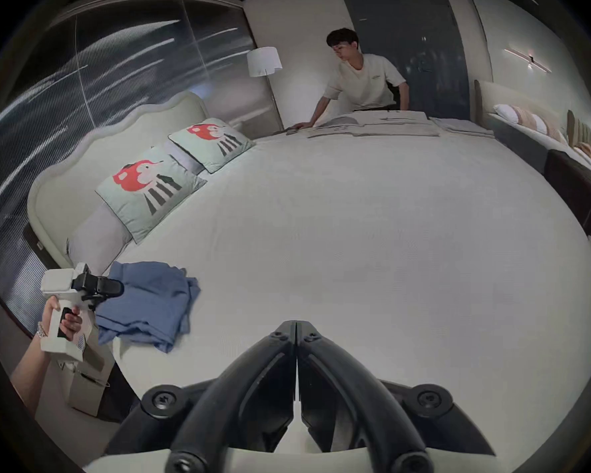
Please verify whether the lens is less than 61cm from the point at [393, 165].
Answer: Yes.
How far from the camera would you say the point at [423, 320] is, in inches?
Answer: 6.6in or so.
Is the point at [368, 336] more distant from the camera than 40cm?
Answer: No.
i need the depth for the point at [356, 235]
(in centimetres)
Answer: Approximately 29.8cm.
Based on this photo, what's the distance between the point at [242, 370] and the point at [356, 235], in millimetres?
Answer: Somewhere around 271mm.
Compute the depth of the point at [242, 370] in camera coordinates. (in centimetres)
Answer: Estimated at 6.1cm.
